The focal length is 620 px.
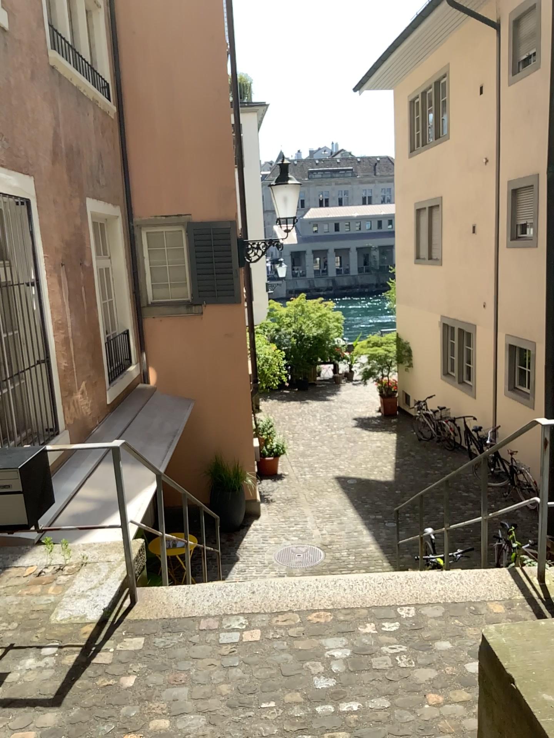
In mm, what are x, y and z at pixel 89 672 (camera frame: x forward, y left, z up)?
(2727, 834, -1349)

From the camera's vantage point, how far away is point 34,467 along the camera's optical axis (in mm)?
2961

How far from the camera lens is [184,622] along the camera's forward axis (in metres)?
3.06

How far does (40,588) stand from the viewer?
3.47m

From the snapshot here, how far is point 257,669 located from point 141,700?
500mm

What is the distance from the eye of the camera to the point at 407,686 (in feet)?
8.34

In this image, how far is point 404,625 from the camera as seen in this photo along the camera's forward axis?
2961 mm

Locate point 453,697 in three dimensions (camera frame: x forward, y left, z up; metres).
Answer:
(2.46, -0.70, -1.32)

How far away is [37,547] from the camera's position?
3.98 meters

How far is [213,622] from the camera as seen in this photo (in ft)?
10.0

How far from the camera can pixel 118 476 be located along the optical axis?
10.5 ft

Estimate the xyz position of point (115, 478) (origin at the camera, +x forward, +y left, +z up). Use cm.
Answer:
(319, 84, -58)

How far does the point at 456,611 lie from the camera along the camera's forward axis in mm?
3055

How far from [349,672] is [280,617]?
0.52m
